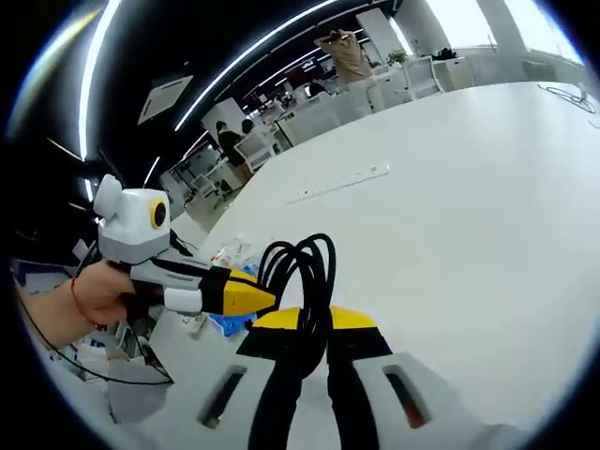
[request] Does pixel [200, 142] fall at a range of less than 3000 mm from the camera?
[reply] no
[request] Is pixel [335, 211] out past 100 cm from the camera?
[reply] no
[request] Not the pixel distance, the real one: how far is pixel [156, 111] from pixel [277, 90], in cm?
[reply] My estimate is 279.4 cm.
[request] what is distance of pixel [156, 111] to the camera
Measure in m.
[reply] It's 2.331 m away.
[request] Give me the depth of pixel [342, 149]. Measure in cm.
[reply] The depth is 67.8 cm.
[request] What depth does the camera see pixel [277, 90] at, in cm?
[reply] Maybe 393.0 cm.
